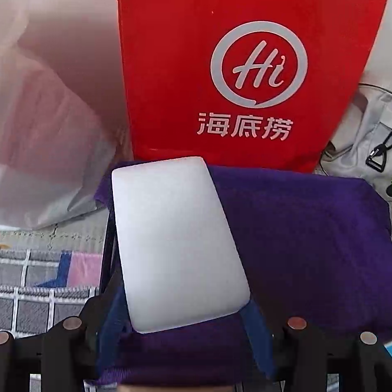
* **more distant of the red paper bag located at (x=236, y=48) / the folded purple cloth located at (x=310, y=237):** The folded purple cloth.
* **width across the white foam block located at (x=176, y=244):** 48mm.
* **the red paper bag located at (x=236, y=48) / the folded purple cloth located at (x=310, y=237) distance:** 215mm.
